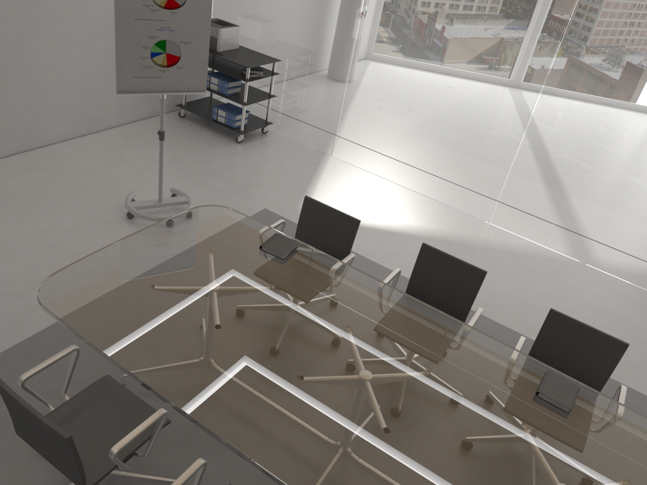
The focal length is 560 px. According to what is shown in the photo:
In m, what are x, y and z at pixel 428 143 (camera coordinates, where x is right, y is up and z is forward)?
(1.05, 1.00, 5.60)

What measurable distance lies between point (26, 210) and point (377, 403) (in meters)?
3.37

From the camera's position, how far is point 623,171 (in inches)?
188

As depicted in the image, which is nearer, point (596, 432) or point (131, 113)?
point (596, 432)

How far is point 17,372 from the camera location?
3.07m

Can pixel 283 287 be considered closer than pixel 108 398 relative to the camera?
No

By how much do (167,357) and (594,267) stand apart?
14.0 feet

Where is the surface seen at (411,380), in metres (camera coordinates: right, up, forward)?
(0.40, -0.63, 2.54)

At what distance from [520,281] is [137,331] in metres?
3.40

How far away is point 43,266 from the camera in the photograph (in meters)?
3.86

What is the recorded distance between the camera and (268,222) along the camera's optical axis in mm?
4853

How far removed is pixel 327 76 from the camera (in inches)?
233

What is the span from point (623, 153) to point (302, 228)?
2.91m

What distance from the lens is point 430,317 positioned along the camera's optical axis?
295 centimetres

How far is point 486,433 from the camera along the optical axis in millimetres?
2358

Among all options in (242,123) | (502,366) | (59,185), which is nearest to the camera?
(502,366)

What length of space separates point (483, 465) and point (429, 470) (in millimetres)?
238

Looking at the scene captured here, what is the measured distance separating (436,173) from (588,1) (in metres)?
1.99

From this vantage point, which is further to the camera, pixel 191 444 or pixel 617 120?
pixel 617 120

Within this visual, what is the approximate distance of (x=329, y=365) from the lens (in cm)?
253

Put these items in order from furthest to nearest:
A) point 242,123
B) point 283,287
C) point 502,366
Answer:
point 242,123 > point 283,287 > point 502,366

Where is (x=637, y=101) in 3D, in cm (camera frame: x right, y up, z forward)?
(253, 113, 452)

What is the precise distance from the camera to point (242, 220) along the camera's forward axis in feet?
11.3
